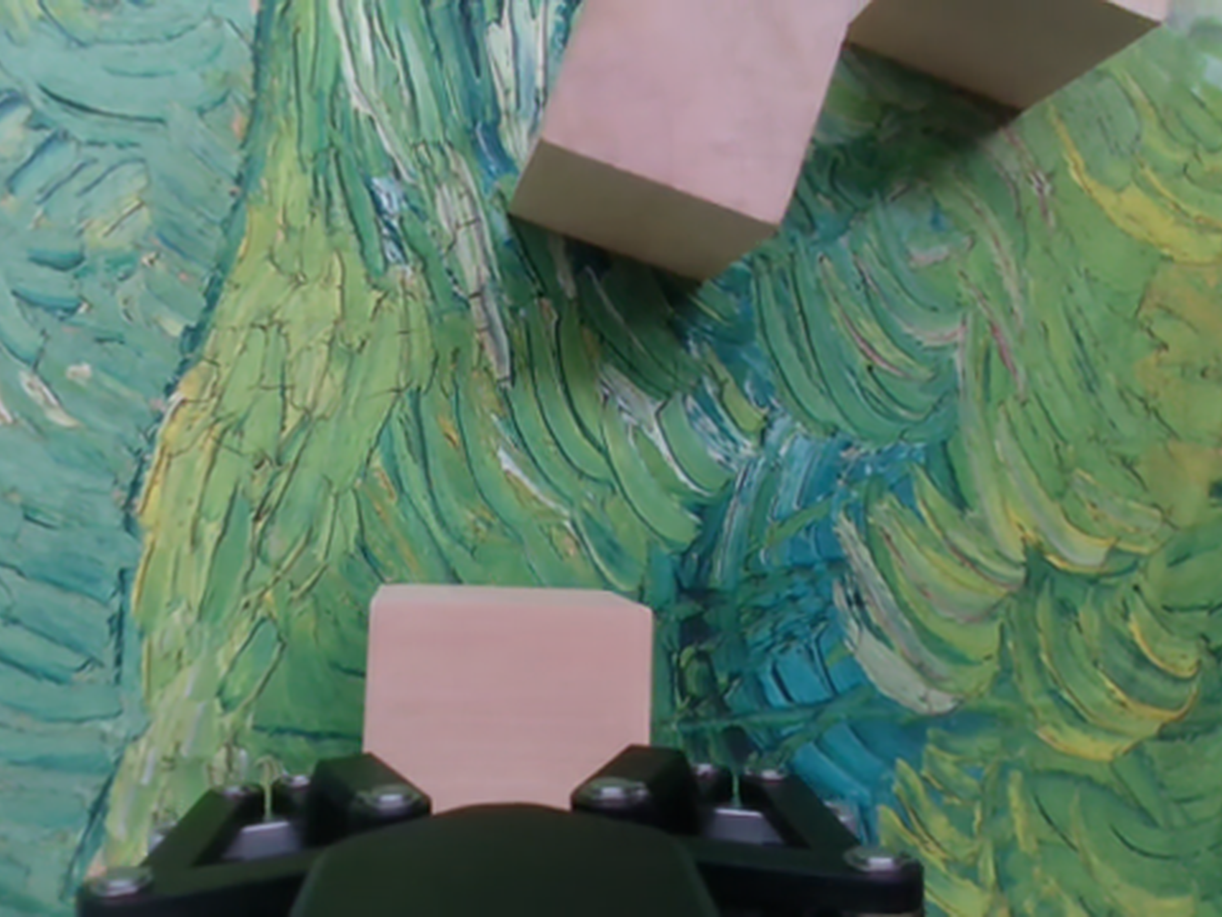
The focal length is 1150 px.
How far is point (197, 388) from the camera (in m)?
0.295
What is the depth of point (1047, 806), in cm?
32.1
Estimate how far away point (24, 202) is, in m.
0.292
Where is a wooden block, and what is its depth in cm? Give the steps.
Pixel: (505, 666)
Endpoints: (368, 696), (650, 704)
Size in the image = sqrt((650 - 368)^2 + (704 - 696)^2) = 282 px
Real size ≈ 6.2 cm
Depth = focal length * real size / size in the image = 1150 * 6.2 / 282 = 25.3 cm
